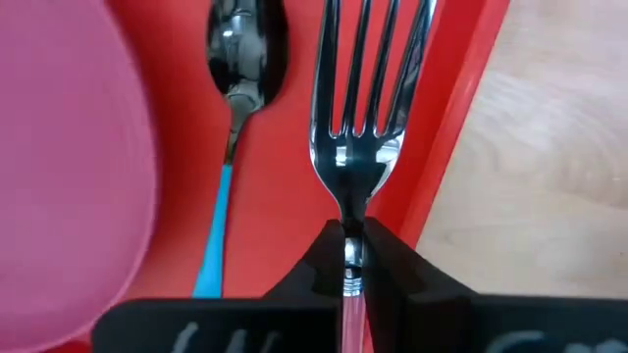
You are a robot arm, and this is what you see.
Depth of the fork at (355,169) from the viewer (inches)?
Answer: About 4.1 in.
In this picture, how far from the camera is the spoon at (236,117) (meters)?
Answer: About 0.170 m.
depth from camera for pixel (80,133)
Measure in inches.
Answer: About 7.2 in.
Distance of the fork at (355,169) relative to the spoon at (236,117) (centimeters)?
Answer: About 9.1 cm.
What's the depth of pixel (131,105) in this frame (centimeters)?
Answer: About 17.3 cm.
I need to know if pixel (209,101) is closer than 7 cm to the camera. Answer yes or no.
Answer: No.
